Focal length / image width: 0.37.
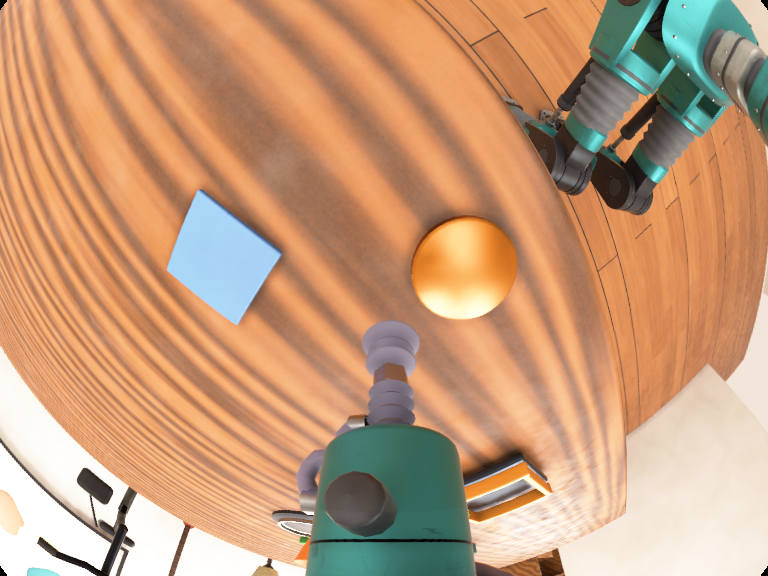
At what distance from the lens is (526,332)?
19.2 cm

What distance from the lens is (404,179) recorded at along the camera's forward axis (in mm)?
147

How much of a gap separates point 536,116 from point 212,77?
0.98 m

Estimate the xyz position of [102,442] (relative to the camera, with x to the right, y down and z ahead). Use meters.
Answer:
(-0.664, 0.365, 0.363)

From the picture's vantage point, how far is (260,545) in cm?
58.5

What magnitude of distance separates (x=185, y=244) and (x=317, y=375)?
0.14 meters

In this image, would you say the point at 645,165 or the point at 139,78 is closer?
the point at 139,78

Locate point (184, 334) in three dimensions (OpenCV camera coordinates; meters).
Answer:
(-0.168, 0.039, 0.198)

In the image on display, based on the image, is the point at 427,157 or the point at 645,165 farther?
the point at 645,165

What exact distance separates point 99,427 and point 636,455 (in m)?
3.16

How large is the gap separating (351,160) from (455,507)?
15.4 centimetres

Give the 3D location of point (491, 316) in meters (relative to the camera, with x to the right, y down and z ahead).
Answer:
(0.073, 0.019, 0.185)

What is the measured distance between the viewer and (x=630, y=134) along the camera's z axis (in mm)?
400

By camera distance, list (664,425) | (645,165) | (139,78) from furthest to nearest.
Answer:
(664,425) → (645,165) → (139,78)

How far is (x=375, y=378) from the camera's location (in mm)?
101

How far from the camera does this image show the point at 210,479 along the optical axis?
335 mm

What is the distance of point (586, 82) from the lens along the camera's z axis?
0.972 ft

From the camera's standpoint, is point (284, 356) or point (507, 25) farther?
point (507, 25)

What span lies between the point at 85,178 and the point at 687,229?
6.505ft

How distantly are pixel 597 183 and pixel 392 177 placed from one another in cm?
64.6

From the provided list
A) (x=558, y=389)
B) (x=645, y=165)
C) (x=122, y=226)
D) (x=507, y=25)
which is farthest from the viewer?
(x=507, y=25)

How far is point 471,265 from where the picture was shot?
0.527 ft

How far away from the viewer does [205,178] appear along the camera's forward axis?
14.4 centimetres
